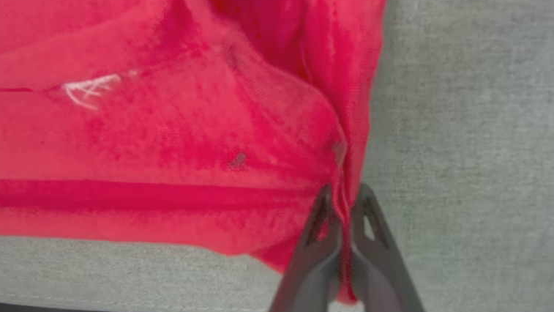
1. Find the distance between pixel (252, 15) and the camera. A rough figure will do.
0.11 metres.
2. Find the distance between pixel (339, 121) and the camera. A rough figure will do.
0.11 metres.
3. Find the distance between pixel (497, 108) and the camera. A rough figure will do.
0.10 metres.
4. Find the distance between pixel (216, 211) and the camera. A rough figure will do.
0.13 metres.
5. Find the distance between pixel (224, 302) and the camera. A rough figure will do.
0.15 metres.
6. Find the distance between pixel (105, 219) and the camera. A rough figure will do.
0.14 metres.
